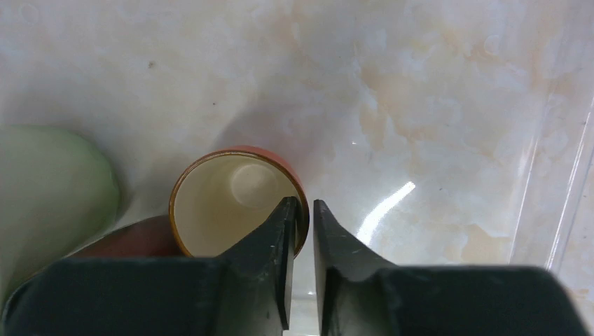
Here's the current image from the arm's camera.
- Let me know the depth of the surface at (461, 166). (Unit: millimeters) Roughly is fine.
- About 188 mm
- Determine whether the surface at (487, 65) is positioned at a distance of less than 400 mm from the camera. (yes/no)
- Yes
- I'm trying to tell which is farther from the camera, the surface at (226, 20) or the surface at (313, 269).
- The surface at (313, 269)
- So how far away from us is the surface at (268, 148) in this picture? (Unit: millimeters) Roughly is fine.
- About 187 mm
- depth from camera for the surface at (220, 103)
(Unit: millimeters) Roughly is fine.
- About 181 mm
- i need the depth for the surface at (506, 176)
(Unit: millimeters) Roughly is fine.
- About 190 mm
